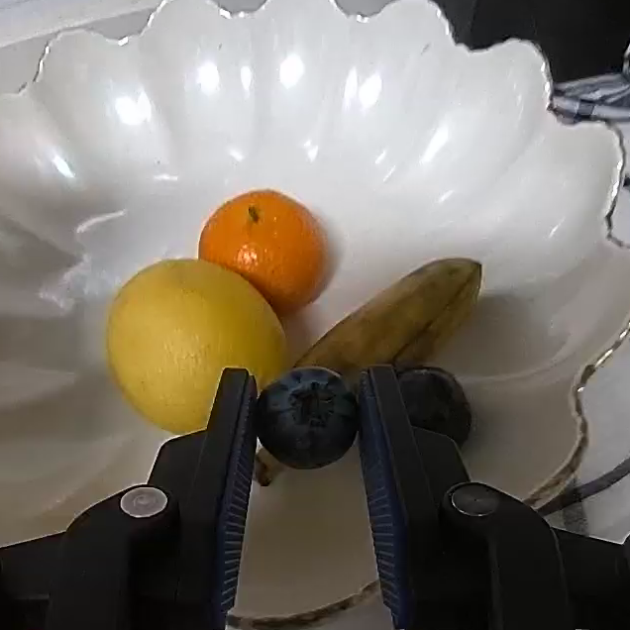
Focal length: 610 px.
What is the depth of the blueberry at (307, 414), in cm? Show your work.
True size ≈ 2.0 cm
Endpoints: (307, 367), (307, 470)
Size in pixels = 470 − 367 = 103 px
Distance from the camera = focal length × true size ÷ size in pixels = 610 × 2.0 ÷ 103 = 11.8 cm
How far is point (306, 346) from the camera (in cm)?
22.2
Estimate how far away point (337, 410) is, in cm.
11.2
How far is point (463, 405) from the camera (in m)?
0.171
